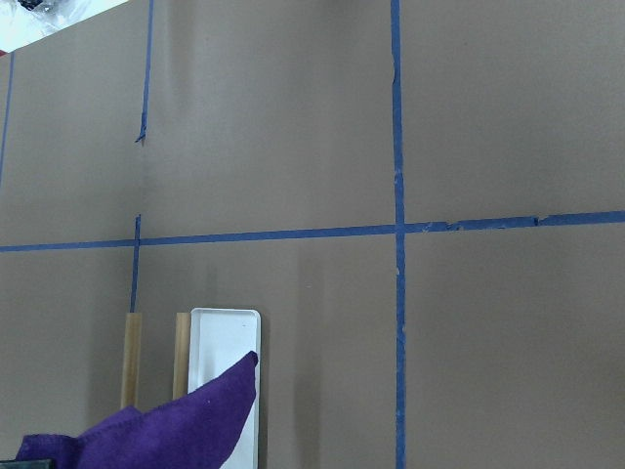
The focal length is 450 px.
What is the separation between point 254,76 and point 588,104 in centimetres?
38.8

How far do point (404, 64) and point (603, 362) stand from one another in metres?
0.346

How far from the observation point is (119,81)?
734 mm

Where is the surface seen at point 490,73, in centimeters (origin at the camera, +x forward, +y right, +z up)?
(45.0, 17.6, 15.9)

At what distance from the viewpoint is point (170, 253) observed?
636 mm

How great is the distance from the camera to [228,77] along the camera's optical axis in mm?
620

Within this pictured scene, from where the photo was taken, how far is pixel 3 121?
2.955 ft

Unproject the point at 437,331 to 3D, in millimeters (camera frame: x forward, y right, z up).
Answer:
(447, 122, -98)

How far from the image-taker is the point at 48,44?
0.852m

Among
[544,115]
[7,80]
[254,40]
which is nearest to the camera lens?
[544,115]

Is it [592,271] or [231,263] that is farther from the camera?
[231,263]

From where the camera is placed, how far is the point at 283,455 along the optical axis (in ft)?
1.682

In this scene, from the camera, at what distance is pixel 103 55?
0.764 meters

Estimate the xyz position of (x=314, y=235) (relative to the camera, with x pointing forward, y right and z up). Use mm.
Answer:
(526, 1, -3)

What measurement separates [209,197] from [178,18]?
293 millimetres

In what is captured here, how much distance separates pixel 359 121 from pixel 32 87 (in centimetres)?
70.2

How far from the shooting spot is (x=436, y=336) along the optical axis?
0.447m

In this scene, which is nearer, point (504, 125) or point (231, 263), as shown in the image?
point (504, 125)

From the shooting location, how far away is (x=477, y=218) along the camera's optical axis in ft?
1.444

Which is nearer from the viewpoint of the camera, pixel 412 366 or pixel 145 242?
pixel 412 366

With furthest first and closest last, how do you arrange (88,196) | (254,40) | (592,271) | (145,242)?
1. (88,196)
2. (145,242)
3. (254,40)
4. (592,271)

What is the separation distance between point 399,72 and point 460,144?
110 mm

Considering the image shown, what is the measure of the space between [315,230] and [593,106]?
298mm
